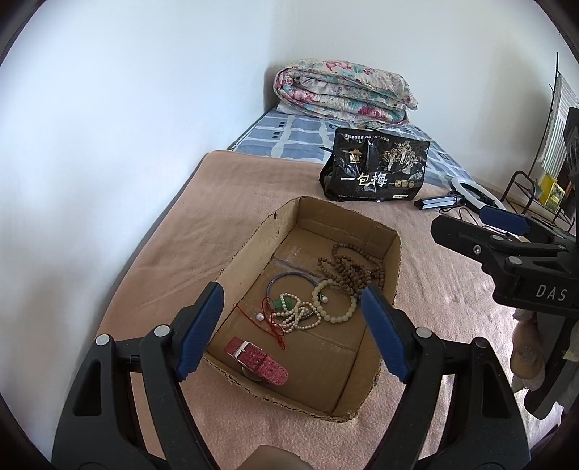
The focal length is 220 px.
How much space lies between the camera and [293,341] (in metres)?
0.23

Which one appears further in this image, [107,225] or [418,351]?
[107,225]

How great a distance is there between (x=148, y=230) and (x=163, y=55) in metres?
0.32

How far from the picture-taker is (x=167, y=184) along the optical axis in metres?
0.38

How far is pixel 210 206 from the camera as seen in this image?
39.4cm

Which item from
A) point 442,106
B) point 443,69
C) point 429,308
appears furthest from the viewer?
point 442,106

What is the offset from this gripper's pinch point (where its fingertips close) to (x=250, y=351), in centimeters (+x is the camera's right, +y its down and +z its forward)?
(-3.3, 6.9, 3.2)

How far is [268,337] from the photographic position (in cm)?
22.7

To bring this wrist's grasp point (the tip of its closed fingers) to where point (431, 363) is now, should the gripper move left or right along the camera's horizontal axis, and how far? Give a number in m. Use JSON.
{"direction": "right", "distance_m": 0.048}

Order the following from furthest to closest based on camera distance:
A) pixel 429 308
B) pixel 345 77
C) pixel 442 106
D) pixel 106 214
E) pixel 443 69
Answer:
pixel 442 106
pixel 443 69
pixel 345 77
pixel 429 308
pixel 106 214

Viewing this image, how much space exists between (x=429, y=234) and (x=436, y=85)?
151.3 cm

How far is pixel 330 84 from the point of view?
2.985 feet

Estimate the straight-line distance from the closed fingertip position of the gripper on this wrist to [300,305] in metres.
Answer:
0.14

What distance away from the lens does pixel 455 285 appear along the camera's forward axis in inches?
11.82

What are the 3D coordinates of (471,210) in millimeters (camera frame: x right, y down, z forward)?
(532, -52, 494)

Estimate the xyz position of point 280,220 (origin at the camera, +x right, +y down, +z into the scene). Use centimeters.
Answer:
(-1.4, -1.0, 31.7)

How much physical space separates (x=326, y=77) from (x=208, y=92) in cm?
67.6

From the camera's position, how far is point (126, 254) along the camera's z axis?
28.5cm

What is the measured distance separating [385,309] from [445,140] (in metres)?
1.93

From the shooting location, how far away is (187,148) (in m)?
0.43

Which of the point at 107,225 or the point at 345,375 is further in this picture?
the point at 107,225

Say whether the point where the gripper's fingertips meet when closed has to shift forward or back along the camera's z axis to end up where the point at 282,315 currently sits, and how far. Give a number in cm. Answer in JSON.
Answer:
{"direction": "forward", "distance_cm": 11.5}

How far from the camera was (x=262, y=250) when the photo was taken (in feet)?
0.95

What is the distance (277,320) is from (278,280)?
2.33 inches

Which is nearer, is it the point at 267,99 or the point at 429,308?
the point at 429,308

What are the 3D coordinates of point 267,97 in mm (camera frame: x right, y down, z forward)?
(-120, -682, 1021)

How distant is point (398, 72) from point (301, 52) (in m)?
0.69
